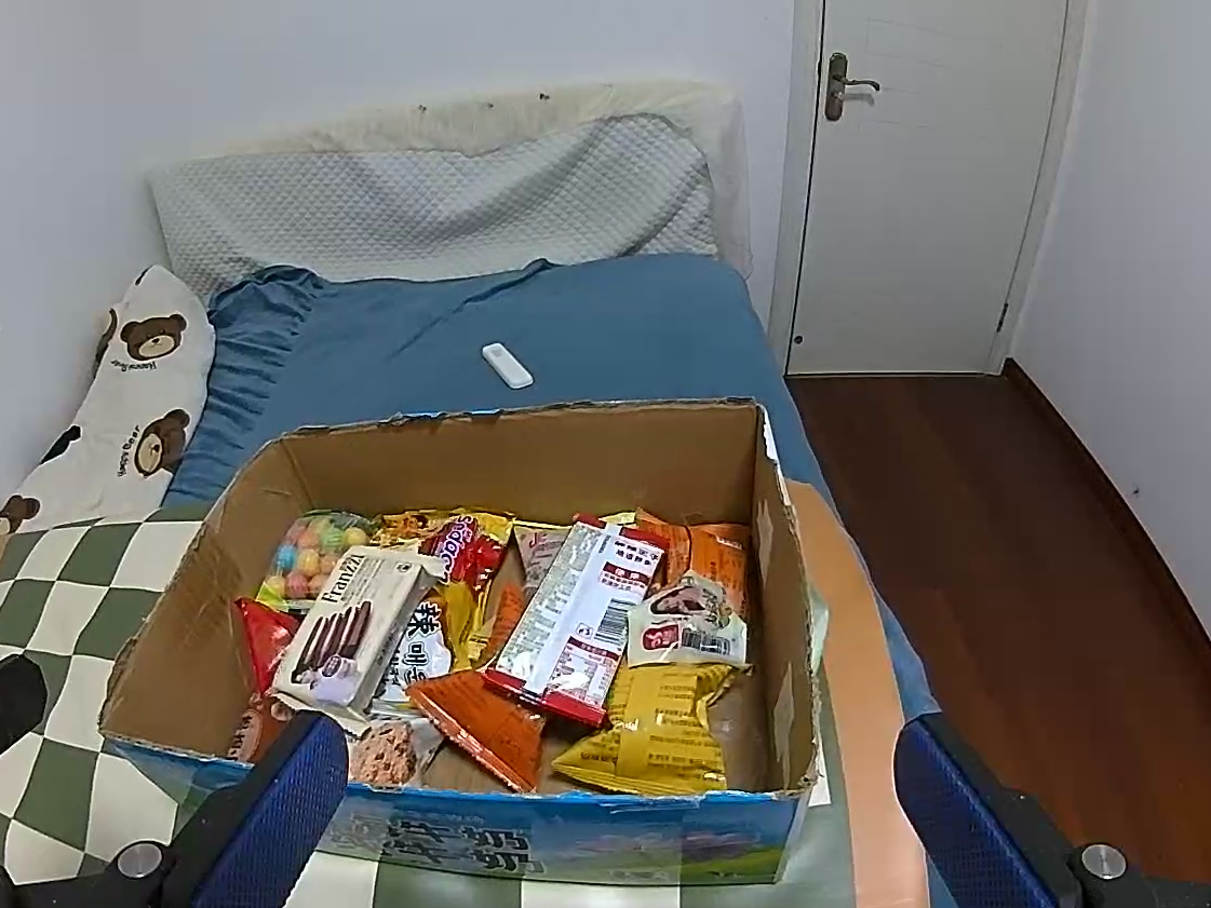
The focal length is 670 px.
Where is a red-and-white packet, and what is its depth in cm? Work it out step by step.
Location: (584, 619)
Endpoints: (535, 594), (626, 639)
Span in pixels = sqrt((626 - 535)^2 + (639 - 594)^2) = 102 px
Real span: about 5.3 cm
Distance = focal length * real span / span in pixels = 670 * 5.3 / 102 = 34.8 cm
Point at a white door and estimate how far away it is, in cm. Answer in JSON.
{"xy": [925, 73], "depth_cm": 132.9}
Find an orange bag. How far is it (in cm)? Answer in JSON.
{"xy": [478, 717], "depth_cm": 32.1}
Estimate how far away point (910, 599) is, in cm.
143.2
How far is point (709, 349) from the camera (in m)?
1.281
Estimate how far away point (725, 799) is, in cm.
20.6
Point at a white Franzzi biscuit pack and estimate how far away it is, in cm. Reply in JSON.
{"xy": [353, 628], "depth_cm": 33.6}
